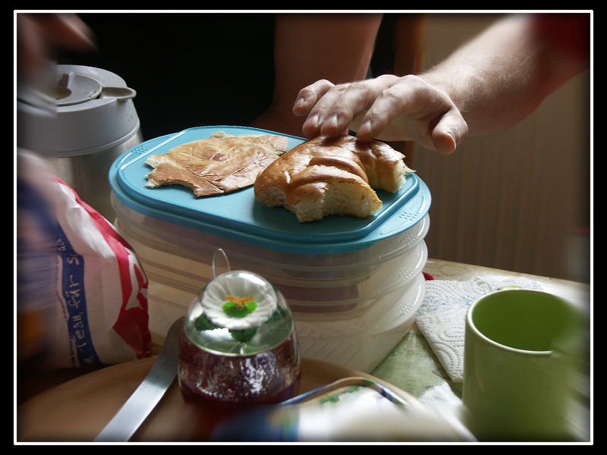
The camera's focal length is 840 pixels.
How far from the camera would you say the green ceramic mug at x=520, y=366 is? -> It's about 51.7 cm away.
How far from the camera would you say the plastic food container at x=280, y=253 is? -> It's about 64.5 cm away.
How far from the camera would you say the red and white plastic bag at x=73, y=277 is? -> It's about 61.6 cm away.
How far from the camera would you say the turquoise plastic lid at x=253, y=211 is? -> It's about 66.8 cm away.
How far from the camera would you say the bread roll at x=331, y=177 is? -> It's about 65.6 cm away.
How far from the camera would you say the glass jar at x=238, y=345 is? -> It's about 53.0 cm away.
